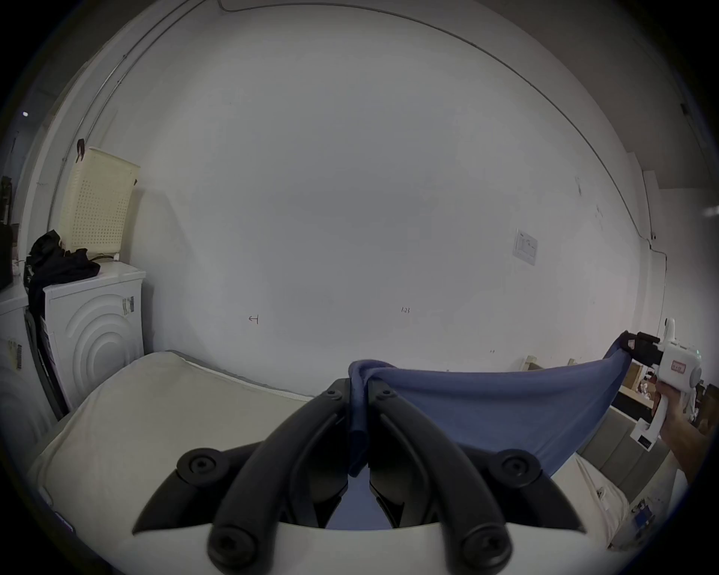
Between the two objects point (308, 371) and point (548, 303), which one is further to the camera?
point (548, 303)

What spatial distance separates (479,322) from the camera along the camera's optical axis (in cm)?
99.2

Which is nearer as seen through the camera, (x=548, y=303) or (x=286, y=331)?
(x=286, y=331)

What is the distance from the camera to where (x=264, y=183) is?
79.1 cm

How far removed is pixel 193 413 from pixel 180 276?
2.124 feet

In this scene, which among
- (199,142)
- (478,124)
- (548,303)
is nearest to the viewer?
(199,142)

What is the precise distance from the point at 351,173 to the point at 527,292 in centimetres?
117.0

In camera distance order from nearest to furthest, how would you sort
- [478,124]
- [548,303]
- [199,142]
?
[199,142], [478,124], [548,303]

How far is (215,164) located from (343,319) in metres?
0.958

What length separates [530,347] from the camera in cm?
107.8

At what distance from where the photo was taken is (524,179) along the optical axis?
0.919 m

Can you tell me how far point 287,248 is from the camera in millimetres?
839

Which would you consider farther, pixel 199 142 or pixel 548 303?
pixel 548 303

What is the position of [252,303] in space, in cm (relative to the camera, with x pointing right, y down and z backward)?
(-46.3, 6.5, -84.9)

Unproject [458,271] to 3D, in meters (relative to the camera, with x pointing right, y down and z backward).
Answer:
(0.468, -0.080, -0.939)

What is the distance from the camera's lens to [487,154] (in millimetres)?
876

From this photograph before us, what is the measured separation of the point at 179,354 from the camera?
0.809 metres

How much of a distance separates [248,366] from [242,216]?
68.8cm

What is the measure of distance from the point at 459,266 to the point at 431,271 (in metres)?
0.154

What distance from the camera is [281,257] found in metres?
0.841

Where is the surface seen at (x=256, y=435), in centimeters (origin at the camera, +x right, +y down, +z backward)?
(-32.5, 46.4, -51.3)

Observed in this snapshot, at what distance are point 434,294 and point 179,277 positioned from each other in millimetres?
1225

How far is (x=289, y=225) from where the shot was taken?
0.827 metres
